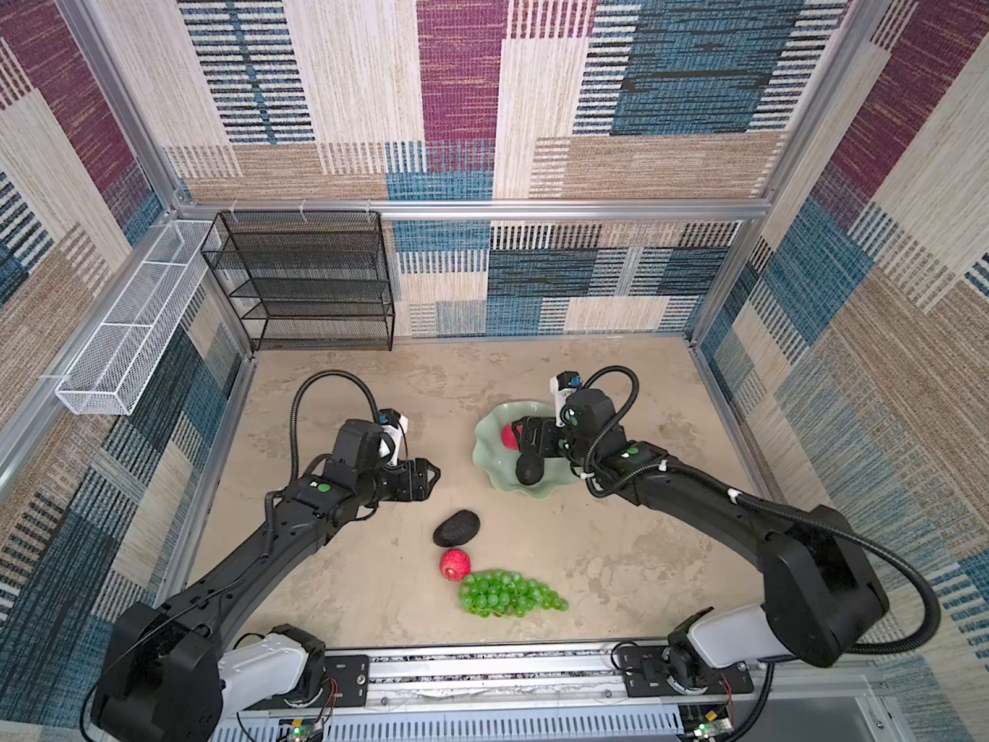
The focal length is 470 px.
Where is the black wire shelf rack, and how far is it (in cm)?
(295, 281), 112.2 cm
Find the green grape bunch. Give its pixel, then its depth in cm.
(484, 593), 80.2 cm
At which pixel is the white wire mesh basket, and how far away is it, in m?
(112, 376), 0.714 m
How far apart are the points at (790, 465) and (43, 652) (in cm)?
128.9
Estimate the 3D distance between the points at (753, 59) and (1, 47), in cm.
109.6
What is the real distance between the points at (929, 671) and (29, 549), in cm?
126.5
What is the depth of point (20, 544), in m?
0.615
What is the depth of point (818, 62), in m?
0.791
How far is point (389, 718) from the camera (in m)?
0.721
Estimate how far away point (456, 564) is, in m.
0.816
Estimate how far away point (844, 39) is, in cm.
75.4
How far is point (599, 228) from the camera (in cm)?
103.7
